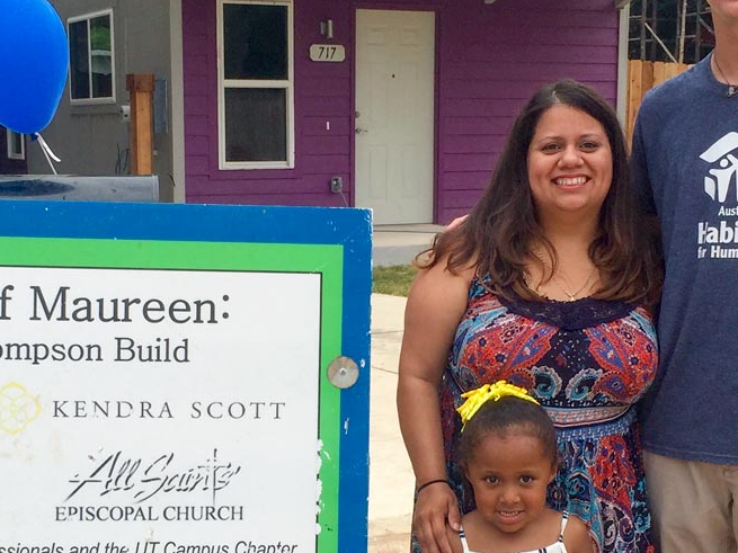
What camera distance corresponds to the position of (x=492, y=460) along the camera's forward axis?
257cm

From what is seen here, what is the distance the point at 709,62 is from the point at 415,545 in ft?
3.85

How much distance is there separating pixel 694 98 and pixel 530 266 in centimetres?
49

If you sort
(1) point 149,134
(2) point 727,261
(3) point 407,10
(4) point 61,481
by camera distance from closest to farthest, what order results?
(4) point 61,481
(2) point 727,261
(1) point 149,134
(3) point 407,10

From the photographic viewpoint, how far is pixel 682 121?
2887mm

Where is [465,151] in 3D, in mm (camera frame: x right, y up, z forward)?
(1068, 1376, 15661)

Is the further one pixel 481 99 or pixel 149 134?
pixel 481 99

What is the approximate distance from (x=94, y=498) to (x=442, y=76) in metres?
13.5

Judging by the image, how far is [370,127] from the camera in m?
15.2

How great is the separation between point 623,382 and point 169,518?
102cm

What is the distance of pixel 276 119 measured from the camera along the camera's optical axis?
48.0 feet

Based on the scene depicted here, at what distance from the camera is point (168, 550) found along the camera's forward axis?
2.18 m

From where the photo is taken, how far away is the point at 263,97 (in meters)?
14.5

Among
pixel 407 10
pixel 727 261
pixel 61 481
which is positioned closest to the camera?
pixel 61 481

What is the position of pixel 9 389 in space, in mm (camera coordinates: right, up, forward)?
(-556, -174, 2126)

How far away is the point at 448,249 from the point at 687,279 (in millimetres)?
480

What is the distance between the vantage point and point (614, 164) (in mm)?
2881

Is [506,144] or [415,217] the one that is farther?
[415,217]

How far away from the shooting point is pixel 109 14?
1552 cm

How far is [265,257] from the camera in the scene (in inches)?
87.0

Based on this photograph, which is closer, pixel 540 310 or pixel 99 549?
pixel 99 549

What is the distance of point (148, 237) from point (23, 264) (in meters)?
0.20

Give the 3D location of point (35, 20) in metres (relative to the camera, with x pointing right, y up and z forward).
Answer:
(-0.89, 0.68, 3.75)
